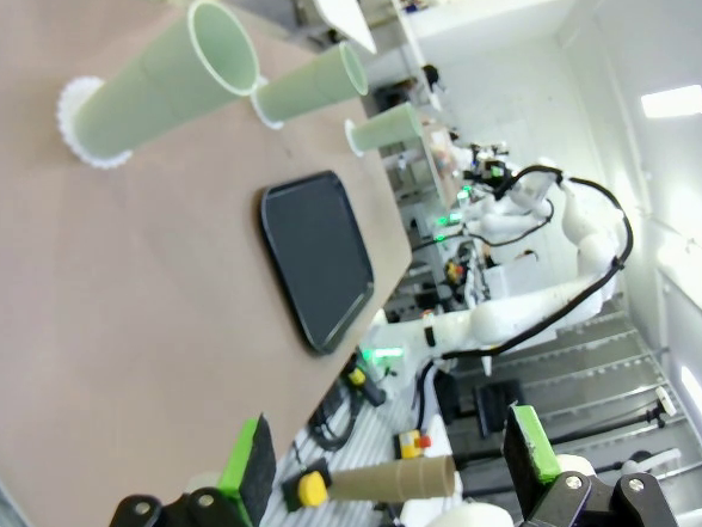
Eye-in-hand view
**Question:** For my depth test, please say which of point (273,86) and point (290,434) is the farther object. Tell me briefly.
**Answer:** Of the pair point (273,86) and point (290,434), the one farther out is point (273,86).

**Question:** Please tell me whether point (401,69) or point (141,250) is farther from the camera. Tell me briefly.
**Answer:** Between point (401,69) and point (141,250), the object deeper in the scene is point (401,69).

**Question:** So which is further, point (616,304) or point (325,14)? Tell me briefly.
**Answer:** Comparing point (616,304) with point (325,14), the object at greater depth is point (616,304).

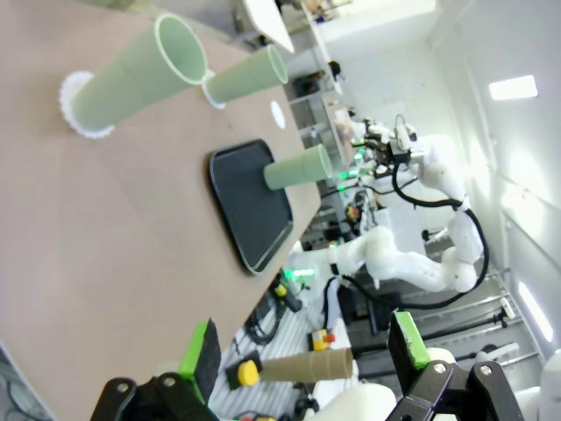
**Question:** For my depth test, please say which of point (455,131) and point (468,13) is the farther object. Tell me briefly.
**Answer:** Of the pair point (455,131) and point (468,13), the one farther out is point (455,131).

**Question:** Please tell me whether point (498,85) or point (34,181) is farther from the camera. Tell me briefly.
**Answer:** Between point (498,85) and point (34,181), the object deeper in the scene is point (498,85).

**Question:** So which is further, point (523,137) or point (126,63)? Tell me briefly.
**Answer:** Comparing point (523,137) with point (126,63), the object at greater depth is point (523,137).

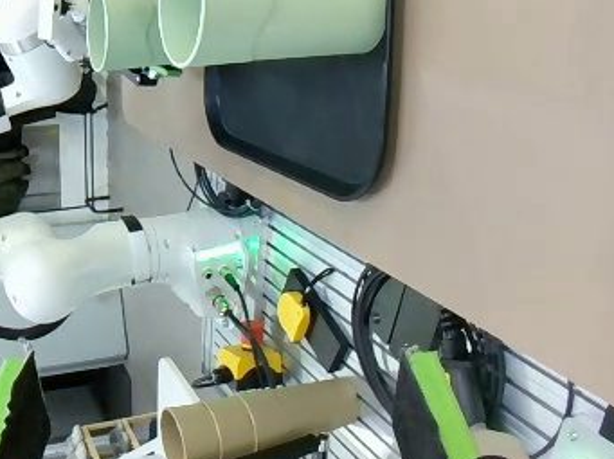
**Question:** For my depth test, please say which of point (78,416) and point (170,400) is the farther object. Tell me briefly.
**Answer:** Of the pair point (78,416) and point (170,400), the one farther out is point (78,416).

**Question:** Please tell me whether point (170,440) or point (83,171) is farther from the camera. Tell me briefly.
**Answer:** Between point (170,440) and point (83,171), the object deeper in the scene is point (83,171).

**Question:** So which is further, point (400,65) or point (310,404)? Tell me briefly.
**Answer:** Comparing point (400,65) with point (310,404), the object at greater depth is point (310,404).

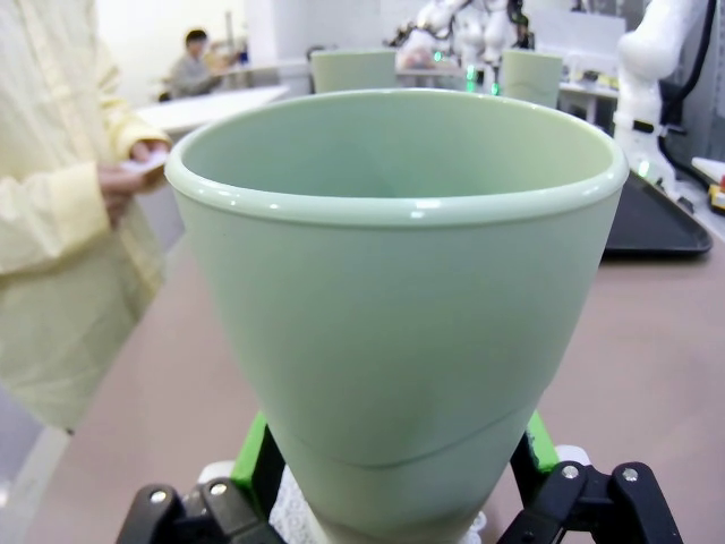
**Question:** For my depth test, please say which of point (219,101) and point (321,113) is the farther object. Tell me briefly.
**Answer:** Of the pair point (219,101) and point (321,113), the one farther out is point (219,101).

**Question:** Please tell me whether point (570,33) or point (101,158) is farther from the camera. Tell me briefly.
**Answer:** Between point (570,33) and point (101,158), the object deeper in the scene is point (570,33).

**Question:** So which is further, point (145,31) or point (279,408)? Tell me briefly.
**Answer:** Comparing point (145,31) with point (279,408), the object at greater depth is point (145,31).

